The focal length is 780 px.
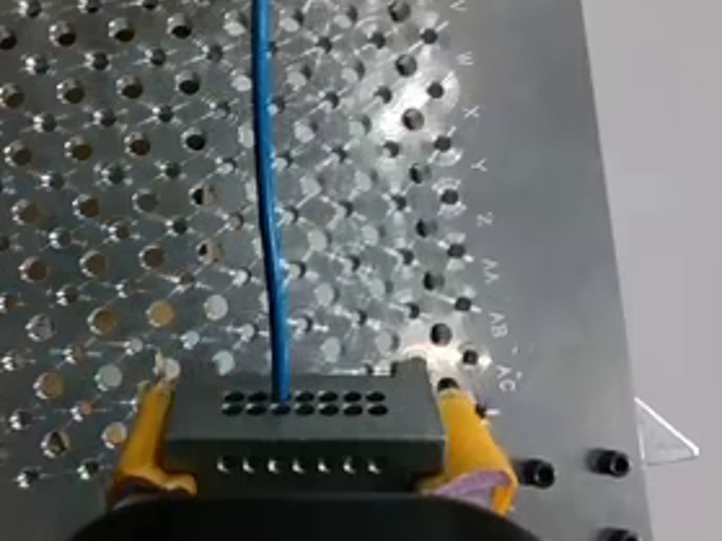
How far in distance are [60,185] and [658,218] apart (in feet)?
0.757

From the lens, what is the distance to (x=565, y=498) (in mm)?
294

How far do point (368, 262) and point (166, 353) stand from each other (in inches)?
3.12

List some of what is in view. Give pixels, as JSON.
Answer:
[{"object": "dark connector", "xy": [306, 425]}]

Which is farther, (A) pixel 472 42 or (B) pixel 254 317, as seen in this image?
(A) pixel 472 42

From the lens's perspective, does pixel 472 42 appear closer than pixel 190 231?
No

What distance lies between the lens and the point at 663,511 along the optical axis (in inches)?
12.75

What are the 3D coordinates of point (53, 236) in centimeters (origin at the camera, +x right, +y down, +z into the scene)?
(-10.6, -1.2, 26.0)

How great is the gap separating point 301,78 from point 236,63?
24 millimetres

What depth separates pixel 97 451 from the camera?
0.259 metres

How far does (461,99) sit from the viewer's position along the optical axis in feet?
0.972

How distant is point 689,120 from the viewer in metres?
0.330

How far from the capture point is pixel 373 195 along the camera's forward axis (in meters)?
0.286

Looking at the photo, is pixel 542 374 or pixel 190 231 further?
pixel 542 374

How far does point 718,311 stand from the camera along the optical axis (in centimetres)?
33.2

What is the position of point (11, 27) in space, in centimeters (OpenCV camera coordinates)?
(-11.9, -8.3, 26.2)

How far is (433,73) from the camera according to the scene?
0.966ft

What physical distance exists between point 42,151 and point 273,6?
96 mm
